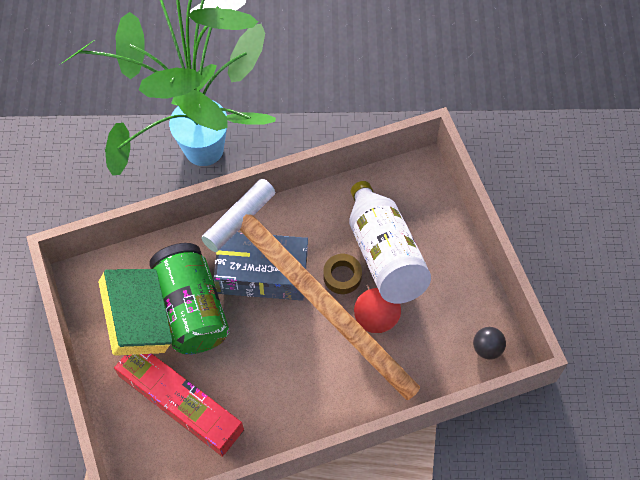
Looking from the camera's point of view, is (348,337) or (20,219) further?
(20,219)

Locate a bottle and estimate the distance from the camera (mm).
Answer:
(387, 246), 1350 mm

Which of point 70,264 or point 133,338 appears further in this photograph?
point 70,264

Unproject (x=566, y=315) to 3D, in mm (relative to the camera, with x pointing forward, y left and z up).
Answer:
(1426, -333, -102)

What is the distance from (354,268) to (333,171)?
157 millimetres

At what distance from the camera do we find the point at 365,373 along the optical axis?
4.553 feet

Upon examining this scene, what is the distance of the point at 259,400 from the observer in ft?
4.504

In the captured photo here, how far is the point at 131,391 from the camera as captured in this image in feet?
4.526

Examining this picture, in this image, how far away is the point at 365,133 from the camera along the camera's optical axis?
4.794 feet

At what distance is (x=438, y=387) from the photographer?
1.379 m

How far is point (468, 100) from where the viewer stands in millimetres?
2411

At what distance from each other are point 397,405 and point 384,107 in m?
1.159

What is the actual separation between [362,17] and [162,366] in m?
1.385

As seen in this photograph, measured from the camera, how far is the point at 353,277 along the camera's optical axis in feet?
4.678

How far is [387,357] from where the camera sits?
133.9cm

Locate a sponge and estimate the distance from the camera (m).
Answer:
(134, 311), 1.330 m

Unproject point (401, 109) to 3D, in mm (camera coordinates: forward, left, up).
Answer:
(2402, -186, 297)

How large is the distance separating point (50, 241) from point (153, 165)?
20.4 centimetres

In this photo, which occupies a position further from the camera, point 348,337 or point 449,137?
point 449,137
